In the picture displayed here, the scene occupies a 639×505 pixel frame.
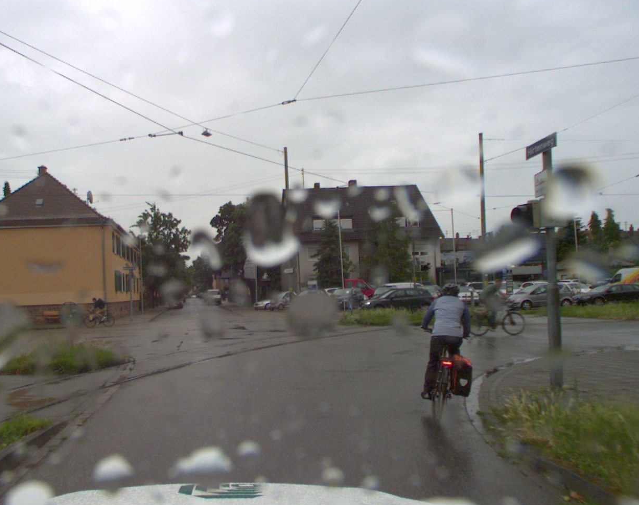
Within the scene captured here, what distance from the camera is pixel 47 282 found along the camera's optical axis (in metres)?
31.2

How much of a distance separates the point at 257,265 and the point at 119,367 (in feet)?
127

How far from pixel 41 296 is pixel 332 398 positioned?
30156 mm

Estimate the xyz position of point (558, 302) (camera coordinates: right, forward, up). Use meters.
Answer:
(11.73, 28.74, -2.61)

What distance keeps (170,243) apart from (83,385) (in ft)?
171

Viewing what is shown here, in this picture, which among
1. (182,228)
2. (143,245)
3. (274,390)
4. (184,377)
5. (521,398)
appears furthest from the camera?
(182,228)

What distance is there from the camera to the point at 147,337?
17.7 metres

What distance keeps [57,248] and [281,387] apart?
29064 mm

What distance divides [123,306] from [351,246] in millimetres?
27189

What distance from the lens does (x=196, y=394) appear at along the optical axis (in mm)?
7456

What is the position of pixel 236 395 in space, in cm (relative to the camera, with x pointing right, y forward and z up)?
(-127, 748, -213)

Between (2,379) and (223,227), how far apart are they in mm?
49226

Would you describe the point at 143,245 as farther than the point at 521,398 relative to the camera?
Yes

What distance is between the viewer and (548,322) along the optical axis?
813 inches

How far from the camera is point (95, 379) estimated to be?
28.2 ft

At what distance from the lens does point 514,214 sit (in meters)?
8.47

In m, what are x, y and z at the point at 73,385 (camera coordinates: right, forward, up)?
(-4.27, 8.05, -2.27)

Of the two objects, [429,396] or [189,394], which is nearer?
[429,396]

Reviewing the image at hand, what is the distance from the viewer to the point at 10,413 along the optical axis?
5115mm

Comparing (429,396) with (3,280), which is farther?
(3,280)

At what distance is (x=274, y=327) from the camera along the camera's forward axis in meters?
21.2

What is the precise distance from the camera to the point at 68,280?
3161 cm

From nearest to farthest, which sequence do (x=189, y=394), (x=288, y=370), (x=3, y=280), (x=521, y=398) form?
(x=521, y=398) < (x=189, y=394) < (x=288, y=370) < (x=3, y=280)
